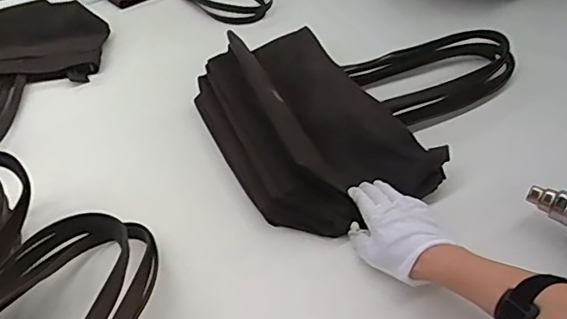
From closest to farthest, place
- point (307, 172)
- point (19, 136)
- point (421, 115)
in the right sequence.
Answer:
point (307, 172), point (421, 115), point (19, 136)

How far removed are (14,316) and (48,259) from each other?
0.07 m

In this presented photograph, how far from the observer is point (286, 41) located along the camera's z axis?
2.813 feet

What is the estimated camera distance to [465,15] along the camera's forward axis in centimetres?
118.8

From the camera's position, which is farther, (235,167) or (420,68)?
(420,68)

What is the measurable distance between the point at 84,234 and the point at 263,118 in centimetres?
26.1

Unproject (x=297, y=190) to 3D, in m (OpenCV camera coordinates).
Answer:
(0.017, 0.037, 0.611)

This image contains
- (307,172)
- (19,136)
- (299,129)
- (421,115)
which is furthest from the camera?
(19,136)

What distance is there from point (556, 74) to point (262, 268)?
60.0cm

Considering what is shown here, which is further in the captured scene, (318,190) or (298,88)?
(298,88)

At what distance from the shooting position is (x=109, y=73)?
3.114 feet

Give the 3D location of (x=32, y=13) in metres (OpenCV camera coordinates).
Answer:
(-0.492, -0.286, 1.021)

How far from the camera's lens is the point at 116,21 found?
1.07 meters

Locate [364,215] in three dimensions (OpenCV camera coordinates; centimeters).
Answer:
(9.5, 6.6, 61.6)

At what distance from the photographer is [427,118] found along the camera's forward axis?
766 millimetres

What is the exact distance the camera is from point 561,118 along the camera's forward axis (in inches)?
32.48

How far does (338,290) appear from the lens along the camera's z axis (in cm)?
56.8

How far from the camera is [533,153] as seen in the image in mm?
816

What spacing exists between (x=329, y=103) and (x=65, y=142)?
0.43 m

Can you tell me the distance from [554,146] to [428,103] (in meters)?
0.23

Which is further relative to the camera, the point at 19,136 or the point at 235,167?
the point at 19,136

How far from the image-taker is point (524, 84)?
0.81 m

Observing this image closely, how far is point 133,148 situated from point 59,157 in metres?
0.12
